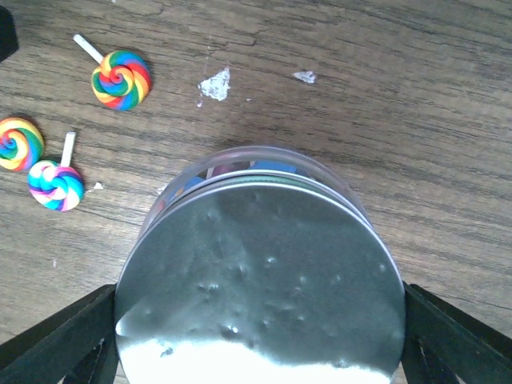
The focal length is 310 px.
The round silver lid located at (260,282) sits 2 cm from the gripper's fingertips.
